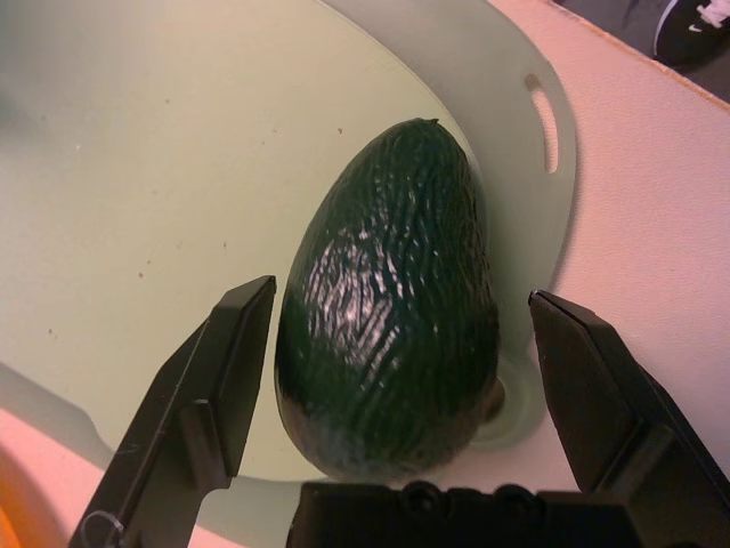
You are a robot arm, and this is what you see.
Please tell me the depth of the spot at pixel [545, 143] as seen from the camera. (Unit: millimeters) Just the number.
130
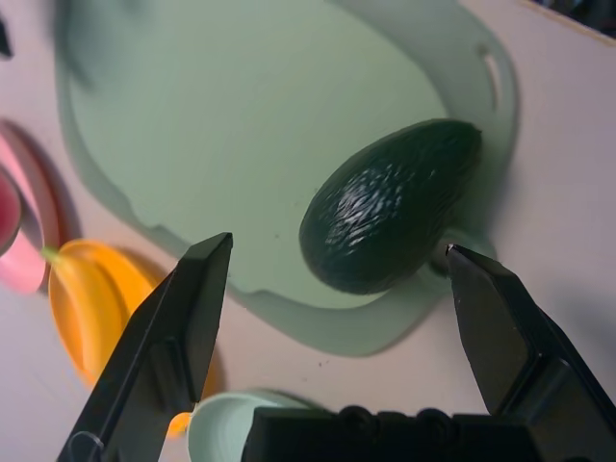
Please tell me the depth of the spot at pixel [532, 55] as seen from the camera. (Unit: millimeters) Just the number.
153
